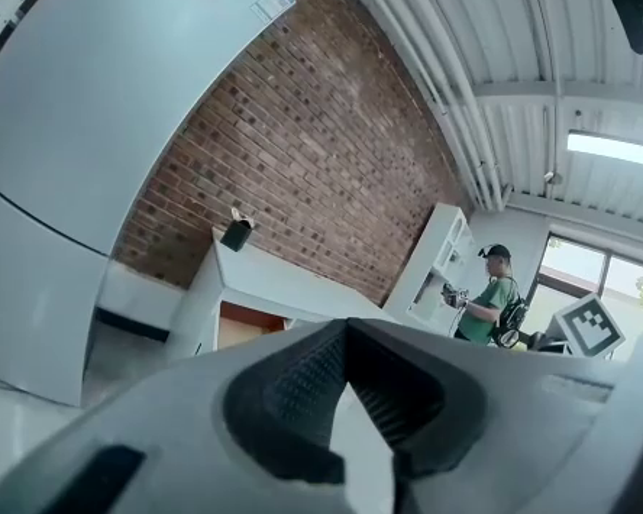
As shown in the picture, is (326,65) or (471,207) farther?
(471,207)

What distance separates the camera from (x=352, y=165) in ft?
4.649

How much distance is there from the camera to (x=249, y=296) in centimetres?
70.7

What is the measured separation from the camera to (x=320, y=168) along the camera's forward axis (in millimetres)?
1303

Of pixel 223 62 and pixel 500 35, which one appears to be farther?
pixel 500 35

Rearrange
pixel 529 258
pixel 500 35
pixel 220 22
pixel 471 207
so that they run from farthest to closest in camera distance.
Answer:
pixel 471 207 > pixel 529 258 > pixel 500 35 > pixel 220 22

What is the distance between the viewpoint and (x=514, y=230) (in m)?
2.436

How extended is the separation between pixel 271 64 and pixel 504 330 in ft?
7.962

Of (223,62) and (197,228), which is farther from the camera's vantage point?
(197,228)

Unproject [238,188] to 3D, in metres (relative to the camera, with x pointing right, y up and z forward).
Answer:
(-0.450, 0.350, 1.097)

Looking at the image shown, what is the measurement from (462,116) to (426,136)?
1.279ft

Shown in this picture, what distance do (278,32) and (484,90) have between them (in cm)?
178.2

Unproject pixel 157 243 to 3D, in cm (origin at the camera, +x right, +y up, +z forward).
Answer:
(-82.9, 3.5, 98.6)

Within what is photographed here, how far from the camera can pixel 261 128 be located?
101.6cm

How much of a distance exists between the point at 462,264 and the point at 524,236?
108.3cm

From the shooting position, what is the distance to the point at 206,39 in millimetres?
326

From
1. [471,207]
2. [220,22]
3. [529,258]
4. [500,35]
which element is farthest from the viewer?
[471,207]

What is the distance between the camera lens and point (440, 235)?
1.970m

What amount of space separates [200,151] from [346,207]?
1.008m

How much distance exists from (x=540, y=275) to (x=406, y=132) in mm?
2886

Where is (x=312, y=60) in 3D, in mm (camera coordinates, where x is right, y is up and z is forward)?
(-80, 1134, 959)

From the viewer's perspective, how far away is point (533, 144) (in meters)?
1.513

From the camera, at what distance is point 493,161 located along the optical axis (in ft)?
5.779
